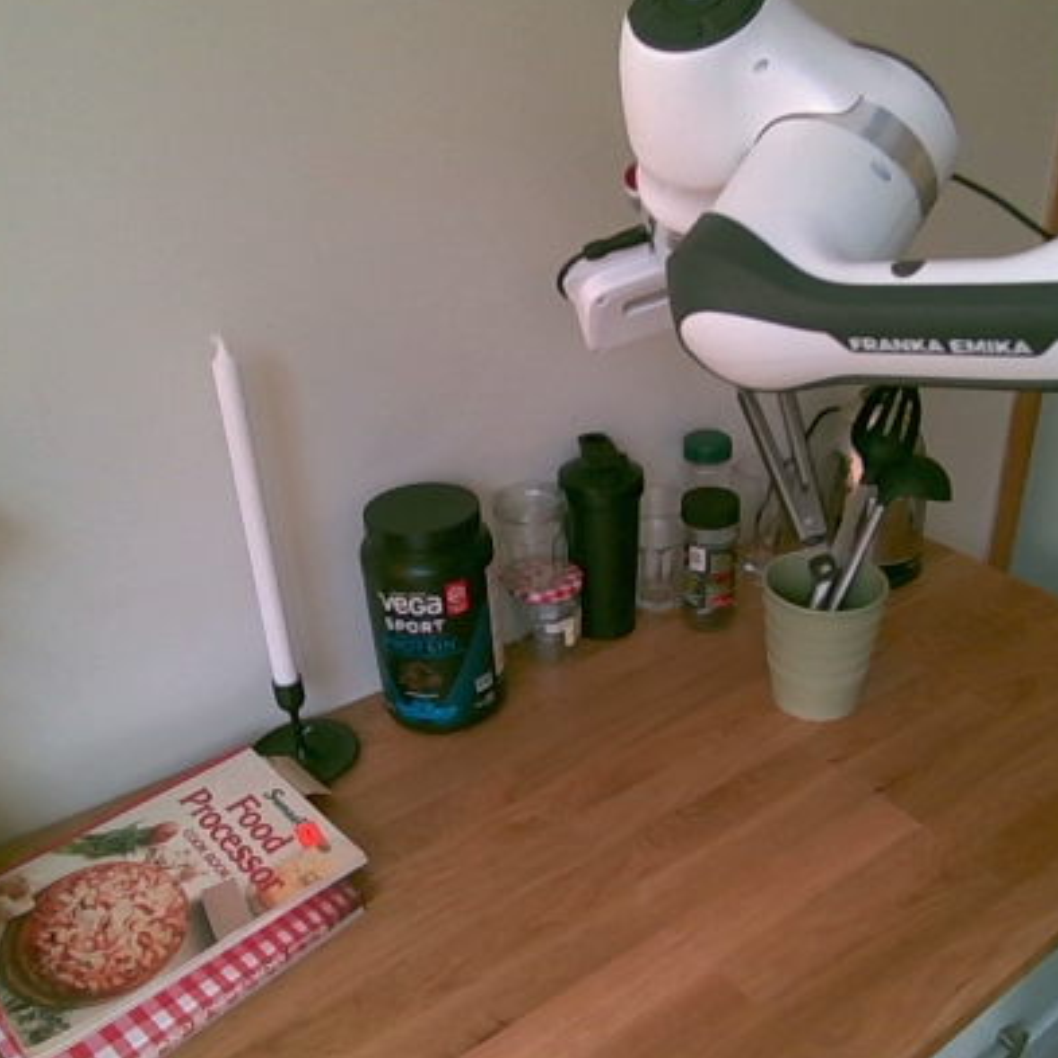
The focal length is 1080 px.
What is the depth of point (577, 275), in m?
0.692
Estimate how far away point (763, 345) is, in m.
0.519
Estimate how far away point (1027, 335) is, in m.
0.439
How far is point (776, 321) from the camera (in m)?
0.504
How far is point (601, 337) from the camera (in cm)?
74.0
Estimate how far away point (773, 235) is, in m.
0.508
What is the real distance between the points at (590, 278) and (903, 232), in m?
0.219
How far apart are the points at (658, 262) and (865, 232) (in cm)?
19.1
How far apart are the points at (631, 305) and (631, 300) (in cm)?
0.4
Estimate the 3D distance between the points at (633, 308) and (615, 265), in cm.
3.9
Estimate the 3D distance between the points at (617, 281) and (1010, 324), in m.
0.307
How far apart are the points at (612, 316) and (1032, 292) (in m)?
0.340
